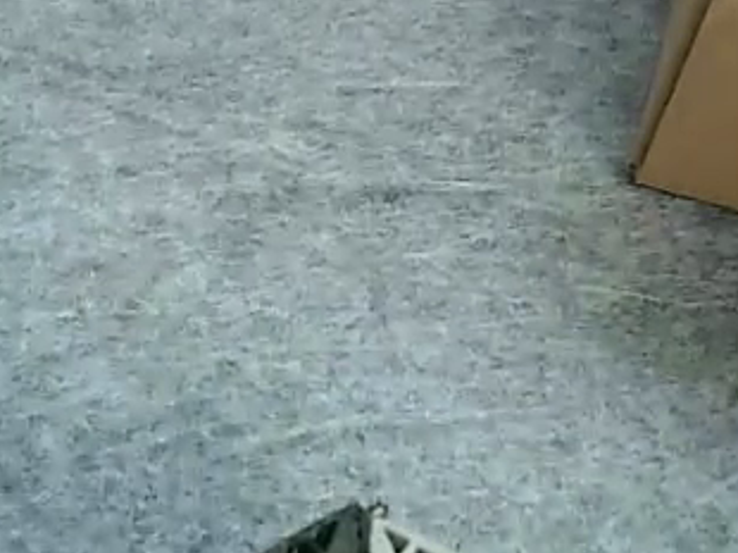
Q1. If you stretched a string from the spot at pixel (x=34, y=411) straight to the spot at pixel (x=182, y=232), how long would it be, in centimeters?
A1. 4.1 cm

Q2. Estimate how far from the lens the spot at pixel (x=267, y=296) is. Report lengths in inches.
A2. 7.6 in

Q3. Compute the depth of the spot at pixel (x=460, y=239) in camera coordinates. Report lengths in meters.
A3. 0.198 m

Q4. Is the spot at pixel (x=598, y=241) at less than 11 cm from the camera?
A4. no

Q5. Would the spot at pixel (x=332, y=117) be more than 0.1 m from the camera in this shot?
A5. yes

